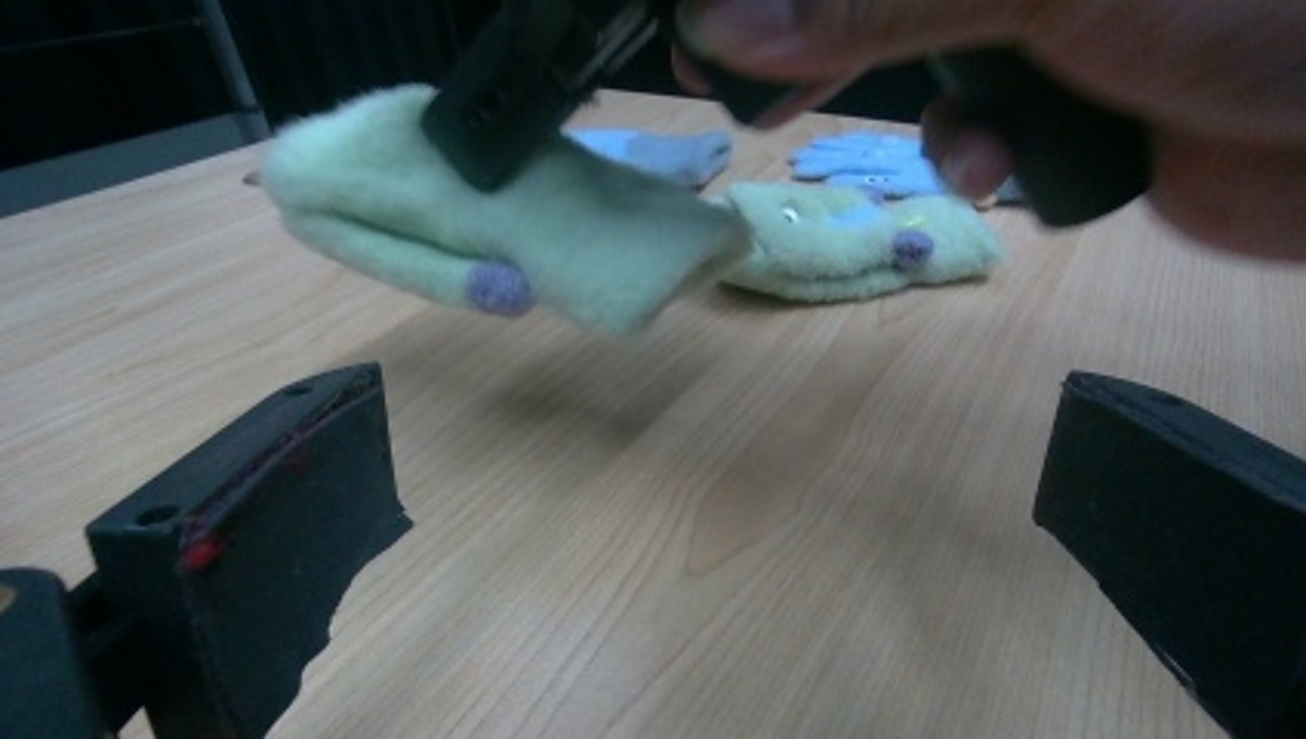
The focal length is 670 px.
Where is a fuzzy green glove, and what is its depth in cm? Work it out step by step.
Pixel: (592, 238)
Edge pixels: (277, 139), (692, 287)
Apparent span = √((692 - 277)² + (287 - 139)²) = 441 px
Real span ≈ 10.7 cm
Distance = focal length · real span / apparent span = 670 · 10.7 / 441 = 16.3 cm
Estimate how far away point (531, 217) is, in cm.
15.6
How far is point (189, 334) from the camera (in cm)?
26.5
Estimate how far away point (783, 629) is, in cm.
14.4
